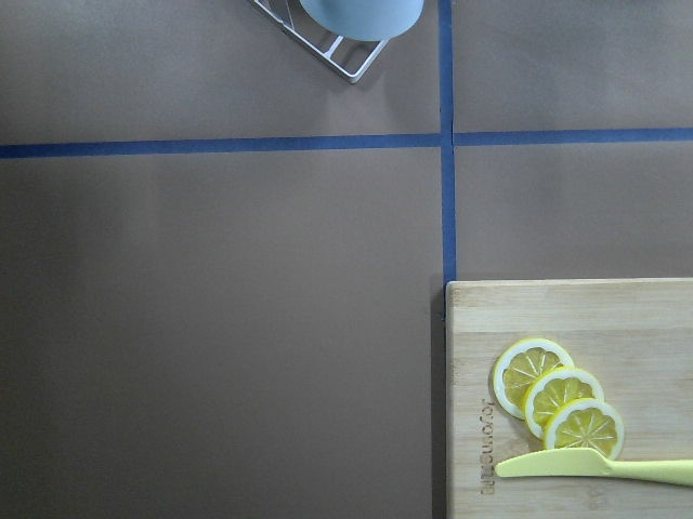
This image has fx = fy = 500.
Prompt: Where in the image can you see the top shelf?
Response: Top shelf not found

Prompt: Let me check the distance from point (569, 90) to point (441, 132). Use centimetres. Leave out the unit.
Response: 10.0

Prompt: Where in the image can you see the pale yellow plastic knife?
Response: (590, 464)

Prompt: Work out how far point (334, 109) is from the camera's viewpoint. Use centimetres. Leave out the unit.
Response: 37.5

